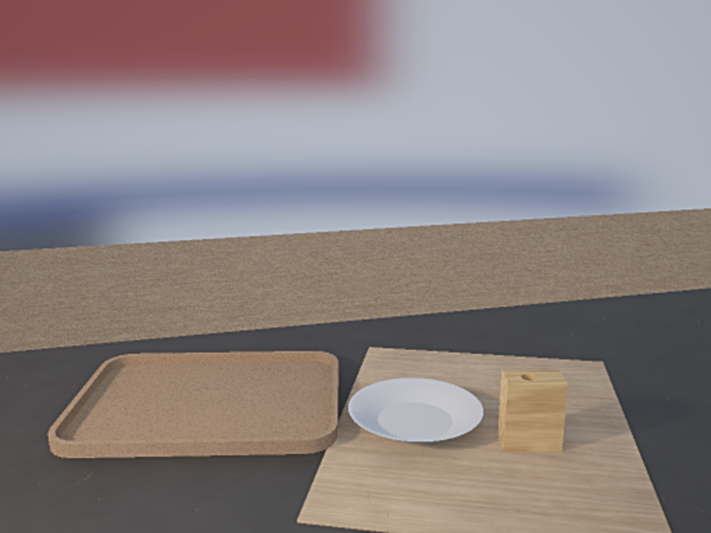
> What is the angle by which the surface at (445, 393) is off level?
Approximately 29°.
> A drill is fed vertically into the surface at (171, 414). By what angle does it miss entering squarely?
Approximately 0°.
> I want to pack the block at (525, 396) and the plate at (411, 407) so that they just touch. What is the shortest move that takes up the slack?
Approximately 18 mm.
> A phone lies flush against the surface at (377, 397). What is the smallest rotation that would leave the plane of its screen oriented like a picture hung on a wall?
Approximately 61°.
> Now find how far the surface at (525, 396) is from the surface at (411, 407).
Approximately 157 mm.
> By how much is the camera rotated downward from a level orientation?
Approximately 16°.
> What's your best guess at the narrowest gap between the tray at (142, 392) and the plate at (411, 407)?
Approximately 13 mm.
